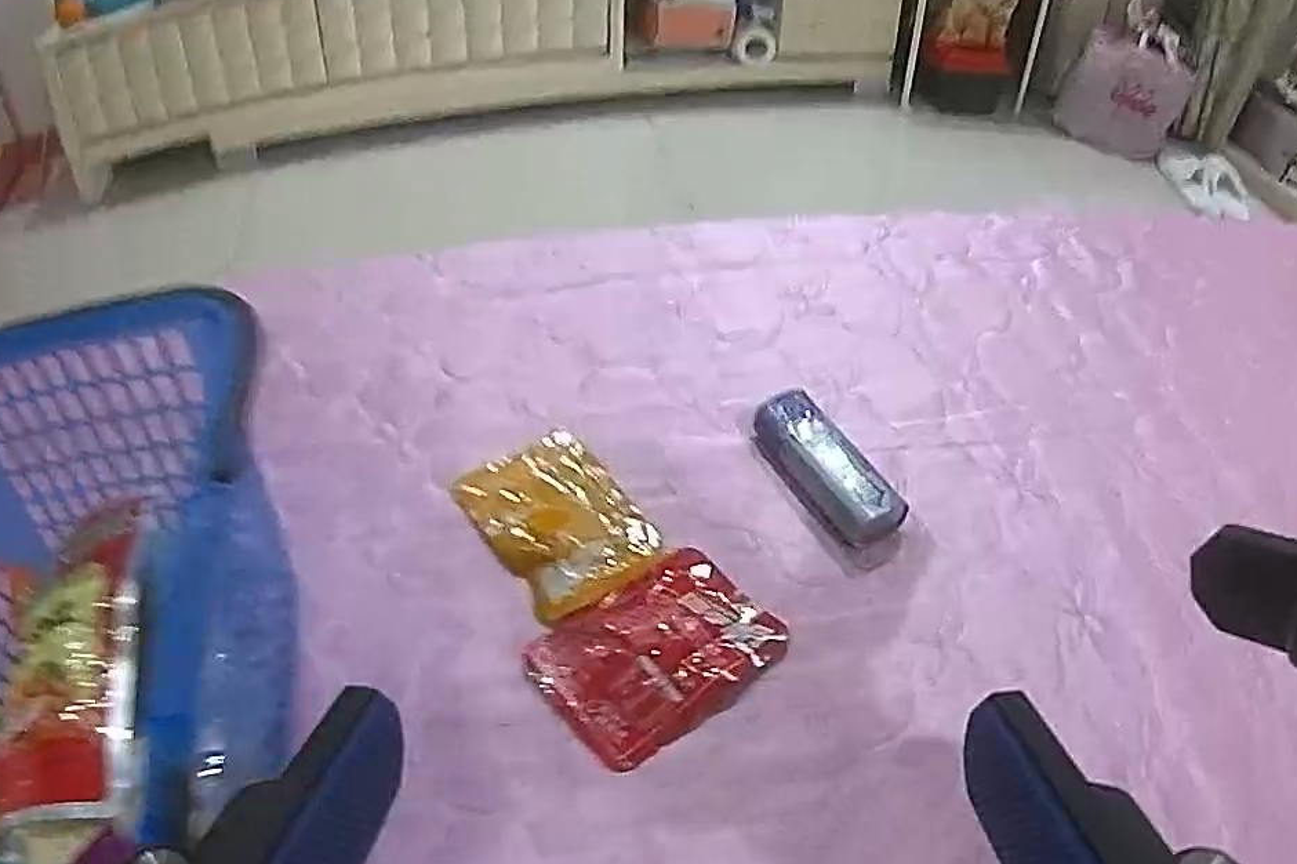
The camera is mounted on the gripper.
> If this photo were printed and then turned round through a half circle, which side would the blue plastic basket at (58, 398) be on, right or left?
right
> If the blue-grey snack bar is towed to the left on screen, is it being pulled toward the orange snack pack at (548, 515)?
yes
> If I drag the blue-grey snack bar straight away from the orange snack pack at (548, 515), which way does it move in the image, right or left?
right
